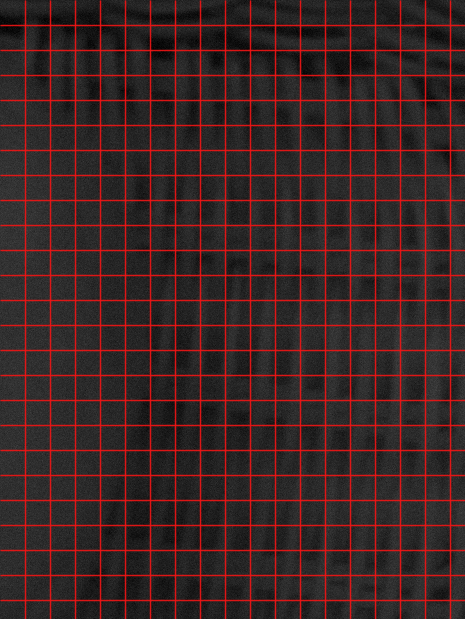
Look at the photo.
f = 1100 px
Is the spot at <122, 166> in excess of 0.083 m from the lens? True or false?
True.
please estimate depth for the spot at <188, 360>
0.172 m.
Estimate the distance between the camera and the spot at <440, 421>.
0.170 m.
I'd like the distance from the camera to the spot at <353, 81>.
0.174 m.
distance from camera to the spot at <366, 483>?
0.171 m.
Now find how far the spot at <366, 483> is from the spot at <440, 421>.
0.015 m.
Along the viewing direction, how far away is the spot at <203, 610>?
0.171 m.
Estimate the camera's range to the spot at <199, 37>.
0.173 m.
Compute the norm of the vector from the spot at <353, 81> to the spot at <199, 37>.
0.025 m.
